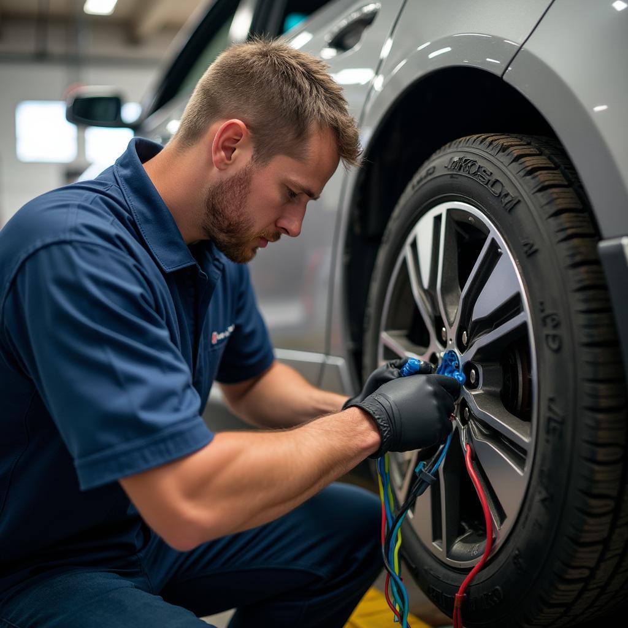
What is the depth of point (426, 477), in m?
1.18
